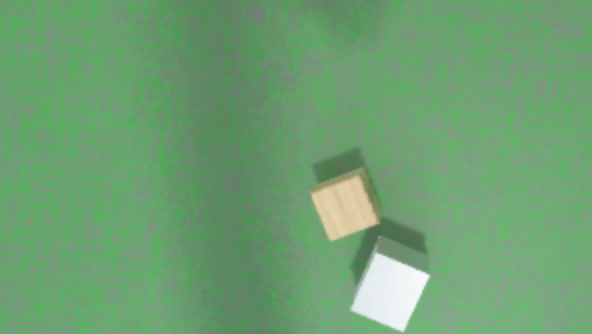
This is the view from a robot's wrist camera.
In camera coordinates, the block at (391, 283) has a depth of thirty-one centimetres.
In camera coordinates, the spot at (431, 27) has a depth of thirty-two centimetres.
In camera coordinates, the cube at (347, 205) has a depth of thirty-two centimetres.
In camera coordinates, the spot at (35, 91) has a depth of thirty-seven centimetres.
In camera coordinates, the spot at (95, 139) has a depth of thirty-seven centimetres.
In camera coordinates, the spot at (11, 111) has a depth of thirty-eight centimetres.
